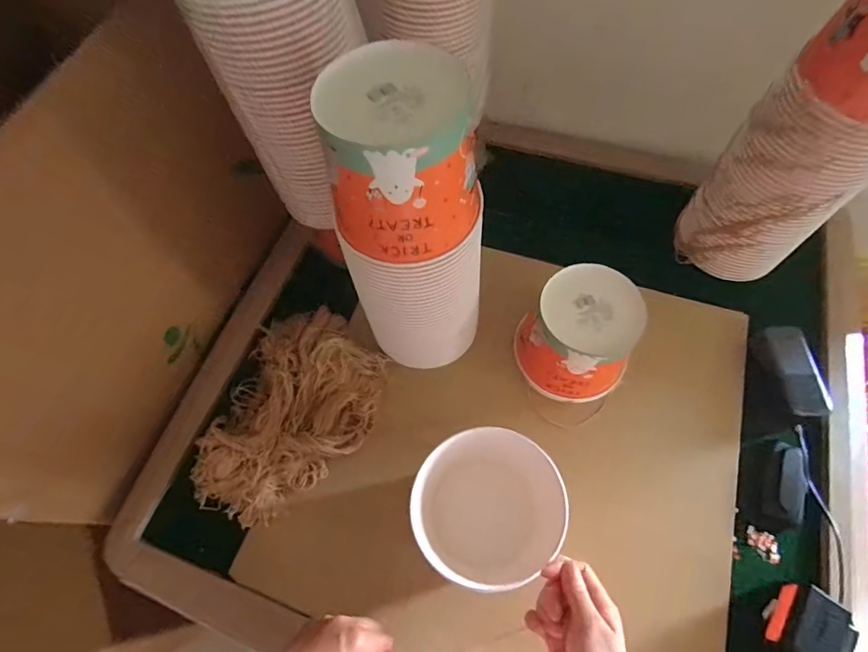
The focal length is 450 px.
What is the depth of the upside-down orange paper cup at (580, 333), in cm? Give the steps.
Edges: (611, 267), (546, 397)
Real size ≈ 19.7 cm
Size in pixels = √((611 − 546)² + (397 − 267)²) = 145 px
Depth = focal length × real size / size in pixels = 450 × 19.7 / 145 = 61.1 cm
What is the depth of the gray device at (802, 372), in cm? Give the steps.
Edges: (778, 326), (815, 417)
Real size ≈ 13.9 cm
Size in pixels = √((815 − 778)² + (417 − 326)²) = 98 px
Depth = focal length × real size / size in pixels = 450 × 13.9 / 98 = 63.8 cm
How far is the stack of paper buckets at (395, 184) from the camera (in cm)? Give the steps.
Edges: (380, 41), (447, 364)
Real size ≈ 37.9 cm
Size in pixels = √((447 − 380)² + (364 − 41)²) = 330 px
Depth = focal length × real size / size in pixels = 450 × 37.9 / 330 = 51.7 cm
